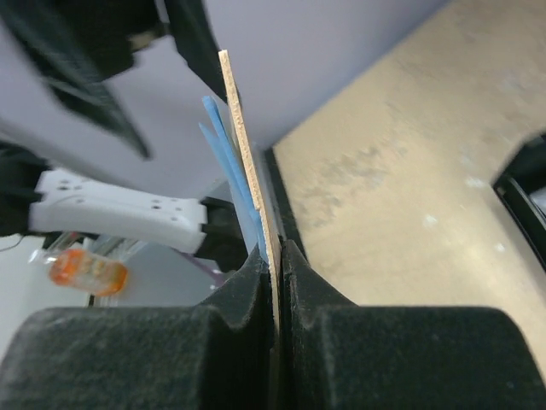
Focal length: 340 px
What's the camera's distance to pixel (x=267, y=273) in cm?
10.3 cm

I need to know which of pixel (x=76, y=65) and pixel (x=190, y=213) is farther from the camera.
Pixel (x=190, y=213)

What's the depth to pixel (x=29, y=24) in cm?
15.7 cm

